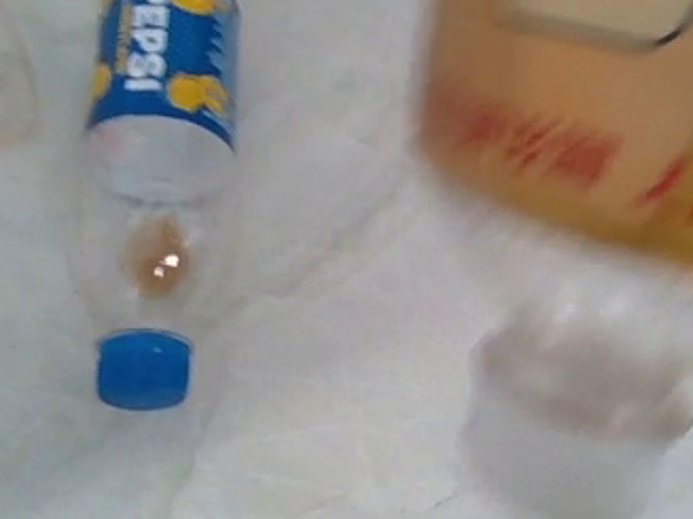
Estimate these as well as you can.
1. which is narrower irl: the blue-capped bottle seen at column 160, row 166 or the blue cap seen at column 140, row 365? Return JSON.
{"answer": "blue cap"}
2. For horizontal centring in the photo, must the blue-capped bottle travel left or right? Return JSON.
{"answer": "right"}
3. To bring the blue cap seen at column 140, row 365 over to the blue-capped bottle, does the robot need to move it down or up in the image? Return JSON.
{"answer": "up"}
